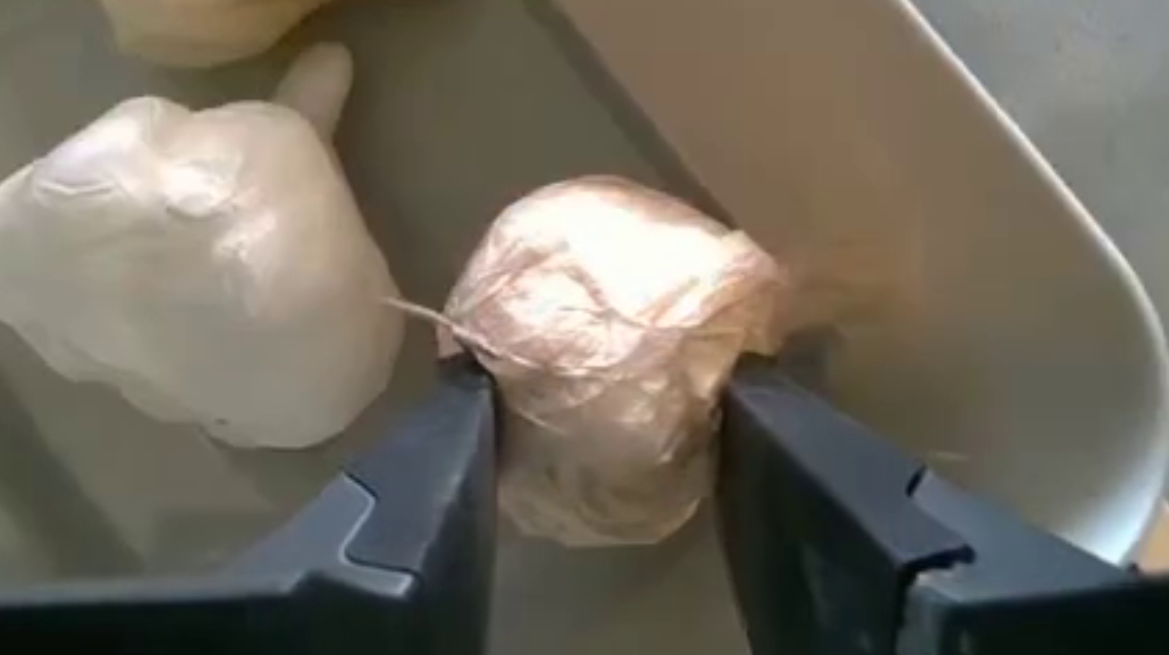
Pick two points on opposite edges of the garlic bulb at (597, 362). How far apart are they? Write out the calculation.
True span ≈ 4.6 cm
Endpoints: (505, 516), (692, 207)
Apparent span = √((692 − 505)² + (516 − 207)²) = 361 px
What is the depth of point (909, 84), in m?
0.11
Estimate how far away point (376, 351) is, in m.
0.13
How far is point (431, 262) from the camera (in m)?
0.16
